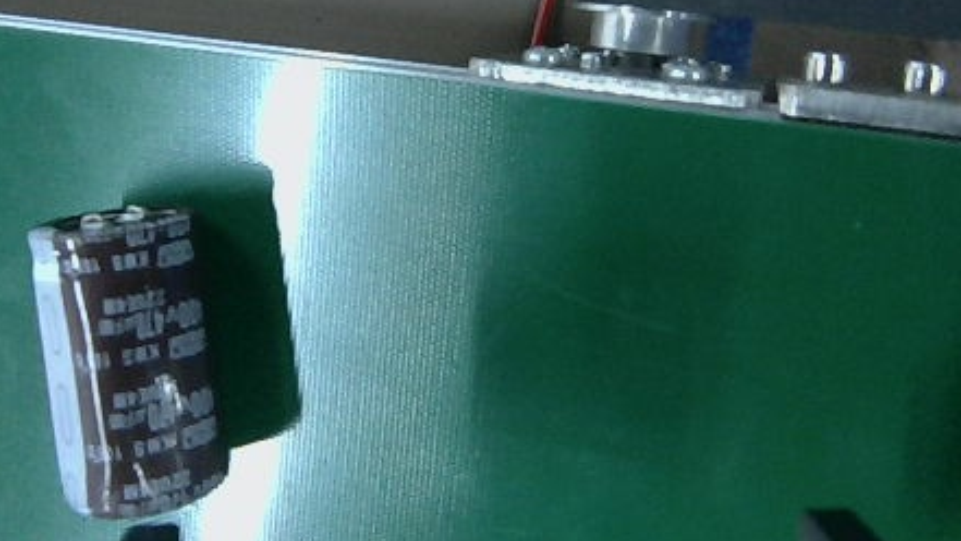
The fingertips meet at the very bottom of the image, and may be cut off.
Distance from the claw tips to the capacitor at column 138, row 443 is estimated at 6.8 cm.
